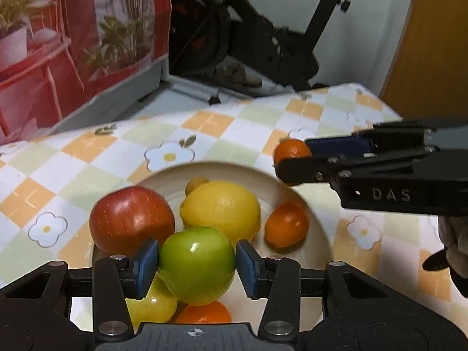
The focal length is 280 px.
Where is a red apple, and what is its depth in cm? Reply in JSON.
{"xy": [132, 220], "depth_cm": 18.7}
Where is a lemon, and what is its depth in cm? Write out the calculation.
Pixel: (220, 212)
Edge pixels: (186, 196), (260, 224)
Size in the image = √((260 − 186)² + (224 − 196)²) = 79 px
Actual size ≈ 6.3 cm
Distance from the camera = focal length × actual size / size in the image = 280 × 6.3 / 79 = 22.3 cm
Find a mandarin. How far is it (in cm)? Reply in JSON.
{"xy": [287, 224], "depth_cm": 22.5}
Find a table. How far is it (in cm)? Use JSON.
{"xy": [13, 195], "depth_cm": 27.7}
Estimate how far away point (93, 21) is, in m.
0.767
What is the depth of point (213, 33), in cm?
111.5
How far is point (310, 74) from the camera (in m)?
1.042
